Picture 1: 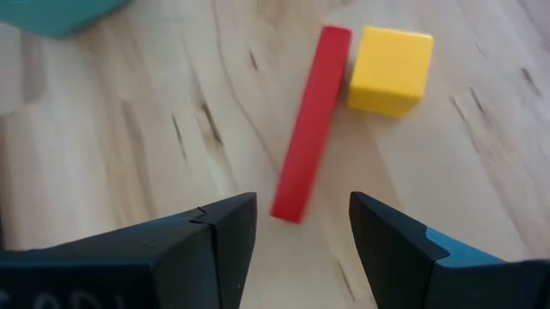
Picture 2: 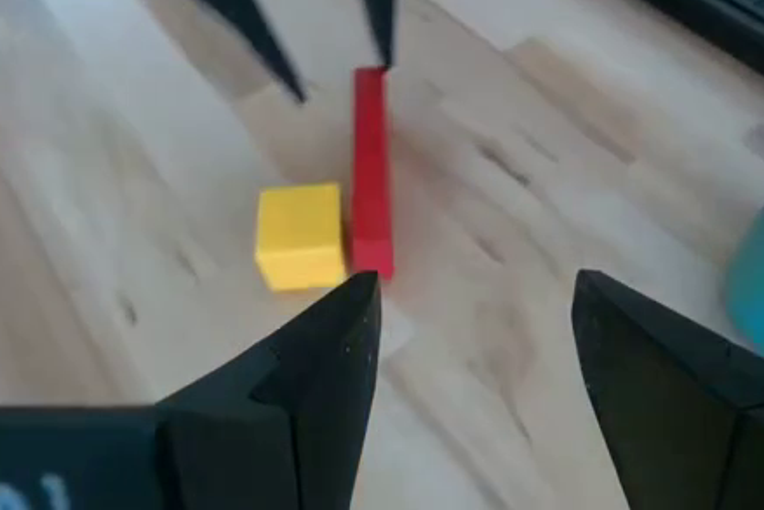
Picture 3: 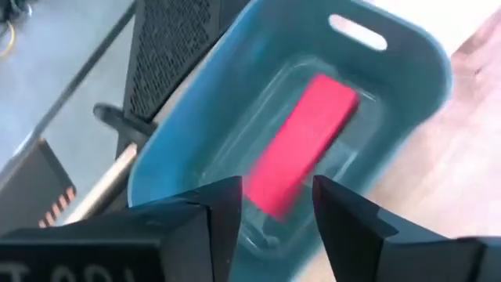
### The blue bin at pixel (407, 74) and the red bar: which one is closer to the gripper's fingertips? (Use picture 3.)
The red bar.

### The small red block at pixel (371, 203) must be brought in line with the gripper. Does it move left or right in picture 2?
Right.

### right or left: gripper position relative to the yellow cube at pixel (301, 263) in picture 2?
Right.

